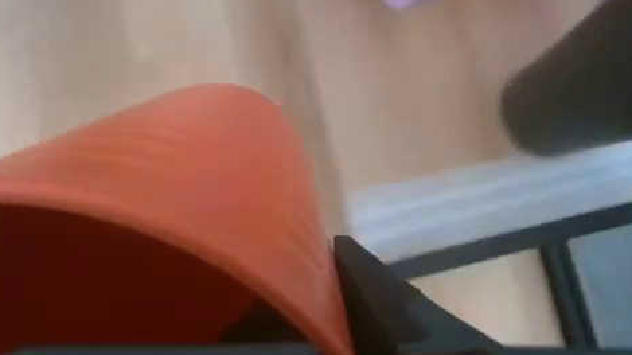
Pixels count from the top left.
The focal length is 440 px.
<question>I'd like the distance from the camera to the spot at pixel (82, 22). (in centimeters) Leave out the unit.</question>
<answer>39.8</answer>
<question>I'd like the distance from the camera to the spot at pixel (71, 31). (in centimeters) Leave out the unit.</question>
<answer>39.4</answer>
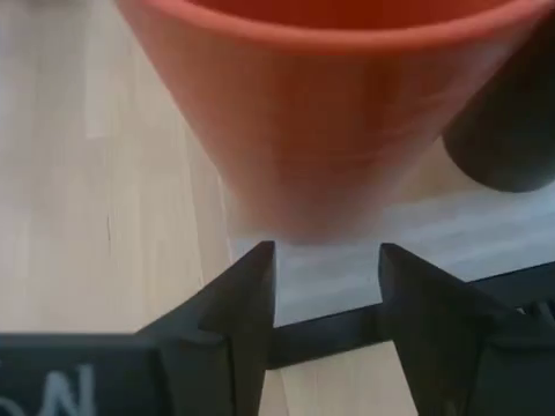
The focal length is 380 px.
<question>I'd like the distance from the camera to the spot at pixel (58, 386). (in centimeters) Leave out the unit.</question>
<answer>3.6</answer>
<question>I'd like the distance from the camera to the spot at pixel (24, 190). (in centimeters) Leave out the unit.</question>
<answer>33.0</answer>
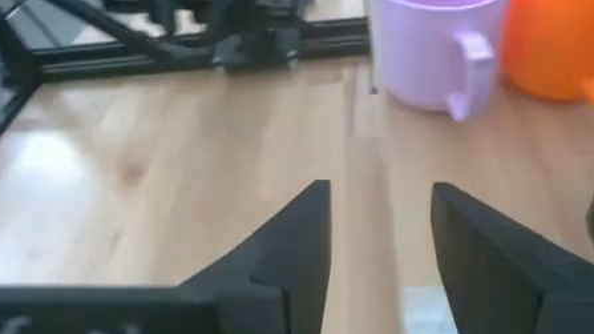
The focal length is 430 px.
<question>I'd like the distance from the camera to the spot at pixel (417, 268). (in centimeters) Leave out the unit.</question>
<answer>22.3</answer>
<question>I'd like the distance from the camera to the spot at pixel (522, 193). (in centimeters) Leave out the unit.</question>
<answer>23.8</answer>
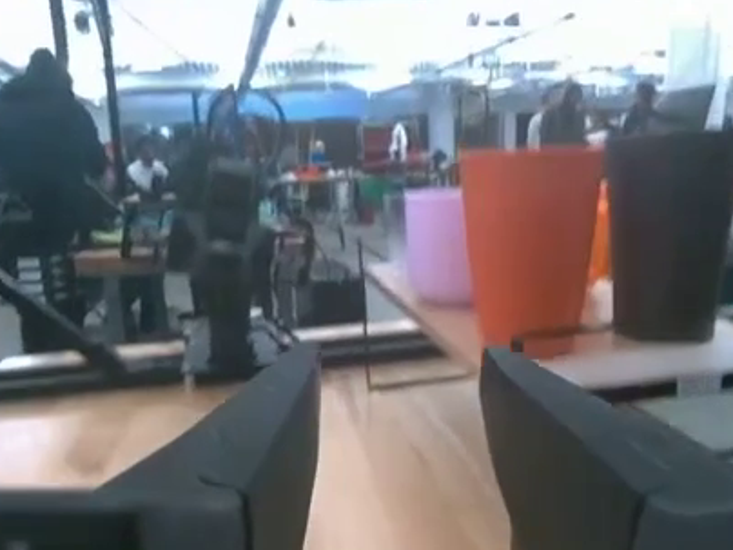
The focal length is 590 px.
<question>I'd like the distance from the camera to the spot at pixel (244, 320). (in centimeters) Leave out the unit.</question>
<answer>75.5</answer>
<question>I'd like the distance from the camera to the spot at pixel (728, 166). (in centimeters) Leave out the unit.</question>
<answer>34.1</answer>
